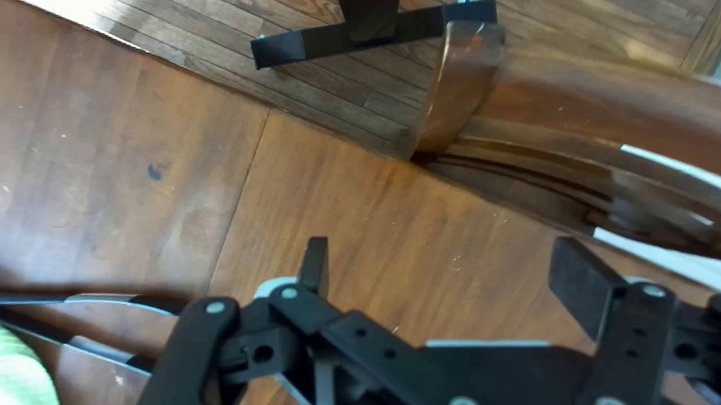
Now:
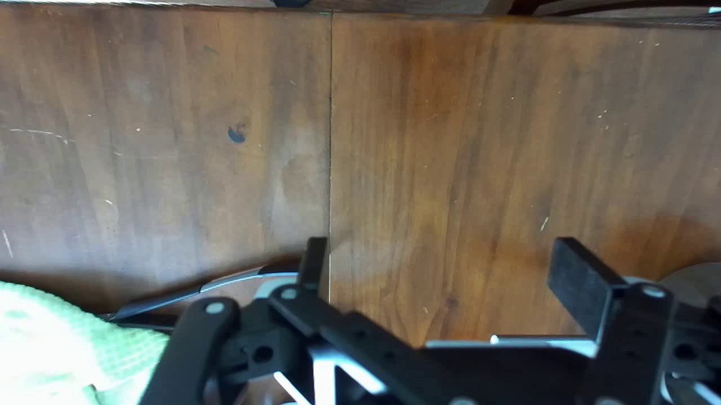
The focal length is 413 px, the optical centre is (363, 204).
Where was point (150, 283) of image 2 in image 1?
[16, 277]
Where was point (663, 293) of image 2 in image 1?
on the gripper
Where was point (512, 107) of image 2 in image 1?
[391, 230]
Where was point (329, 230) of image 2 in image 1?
[210, 281]
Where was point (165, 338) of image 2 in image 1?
[9, 337]
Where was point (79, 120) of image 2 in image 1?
[8, 108]
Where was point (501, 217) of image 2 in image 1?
hidden
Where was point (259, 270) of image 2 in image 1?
[131, 297]
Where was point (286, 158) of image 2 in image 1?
[193, 207]
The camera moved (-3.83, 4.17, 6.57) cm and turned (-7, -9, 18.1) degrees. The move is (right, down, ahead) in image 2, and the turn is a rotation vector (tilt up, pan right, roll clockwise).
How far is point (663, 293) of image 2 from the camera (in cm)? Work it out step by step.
Match in image 1: it moves with the camera, so can't triangulate
Depth by eye ≈ 11.3 cm
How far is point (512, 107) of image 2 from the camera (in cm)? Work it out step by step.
Match in image 1: (391, 230)
Lens distortion: small
With the camera's turn undone = (391, 230) rotated by (7, 9, -18.1) degrees = (455, 160)
Parallax in x = 455 - 512 = -57 px
Pixels from centre = 455 - 363 = 92 px
Depth = (focal length · move right - pixels from centre · move ahead) / parallax = (413 · (-3.83) - 92 · 6.57) / (-57) = (-1581.79 - 604.44) / (-57) = -2186.23 / (-57) = 38.4 cm
